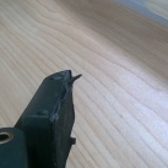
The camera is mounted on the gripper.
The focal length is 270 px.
Query: Which sits in front relative to the camera, pixel (163, 80) or pixel (151, 14)? Tell me briefly.
Result: Pixel (163, 80) is closer.
Query: is pixel (103, 95) nearer to camera compared to pixel (109, 20)
Return a boolean.
Result: True
Query: Estimate depth: pixel (59, 68). Tell me briefly.
Result: It's 24.8 cm away.
Query: What depth does the camera see pixel (63, 55) at? Tell me briefly.
Result: 25.4 cm.
Query: How far does pixel (91, 21) lie from the point of view of this shot? Tell me briefly.
Result: I'd estimate 26.6 cm.
